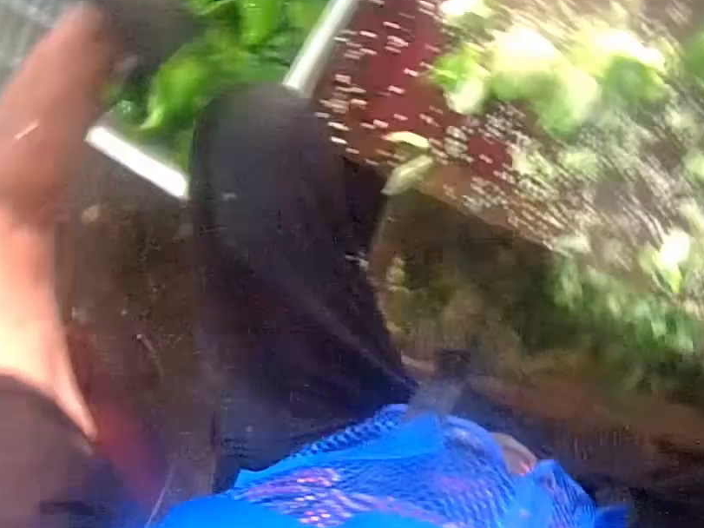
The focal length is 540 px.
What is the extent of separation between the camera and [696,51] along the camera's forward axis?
37.9cm

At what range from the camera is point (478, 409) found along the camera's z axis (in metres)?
0.46

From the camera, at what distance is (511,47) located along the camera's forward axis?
15.47 inches

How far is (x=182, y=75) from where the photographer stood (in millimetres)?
634

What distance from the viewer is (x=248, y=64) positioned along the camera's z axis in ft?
2.01

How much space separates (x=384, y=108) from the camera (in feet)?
1.48

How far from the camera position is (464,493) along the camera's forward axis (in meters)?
0.26

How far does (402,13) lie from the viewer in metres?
0.45
